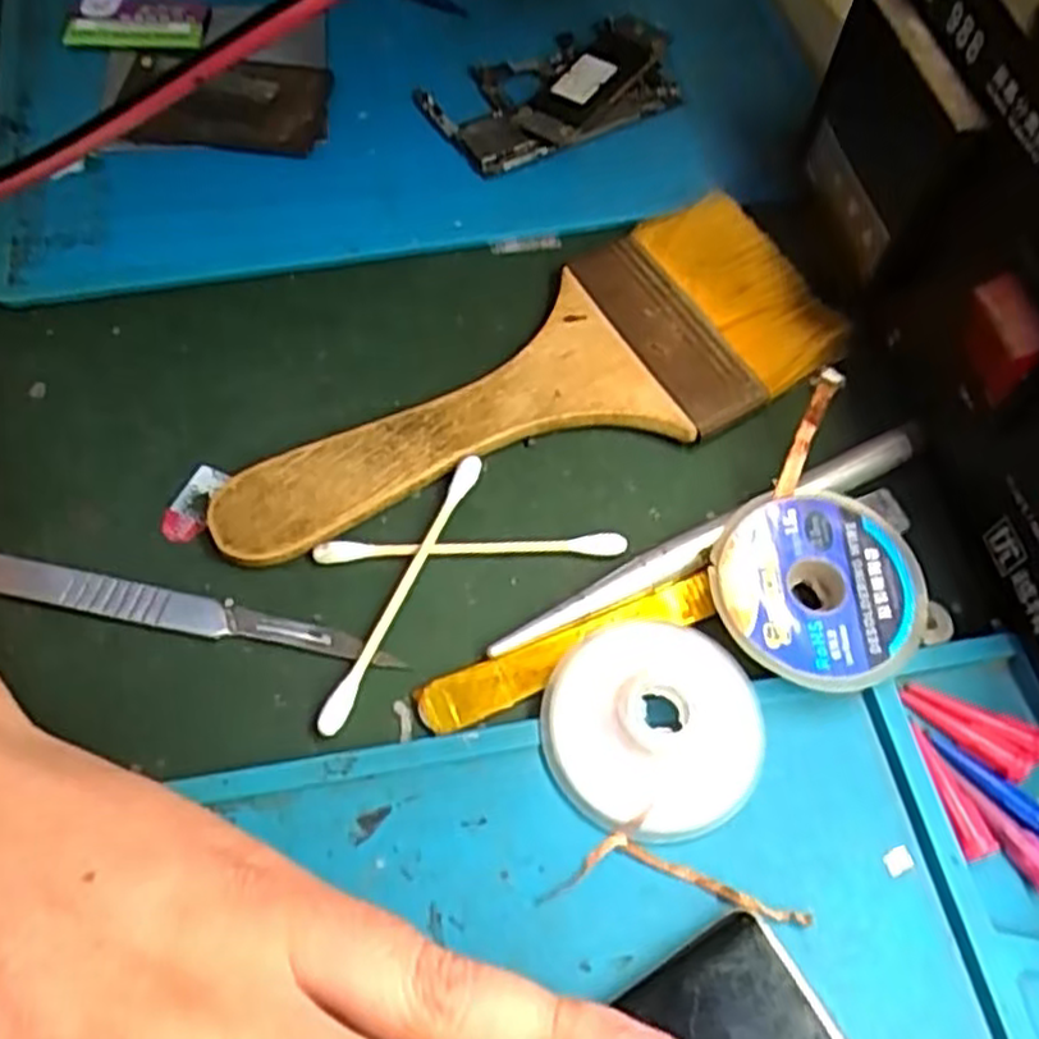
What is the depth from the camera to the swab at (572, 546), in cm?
20.5
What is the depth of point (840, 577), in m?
0.192
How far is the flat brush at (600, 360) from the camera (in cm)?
22.1
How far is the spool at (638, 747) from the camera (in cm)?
18.1
